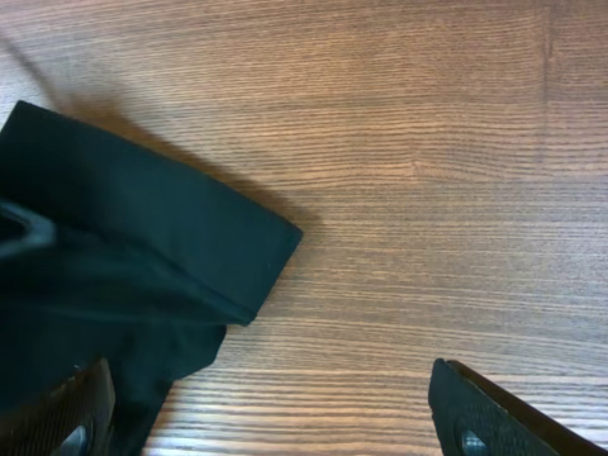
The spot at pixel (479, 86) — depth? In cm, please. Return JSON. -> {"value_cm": 25.7}
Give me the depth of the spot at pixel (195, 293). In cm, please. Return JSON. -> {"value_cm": 26.4}
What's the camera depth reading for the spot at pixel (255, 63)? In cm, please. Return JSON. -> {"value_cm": 26.8}
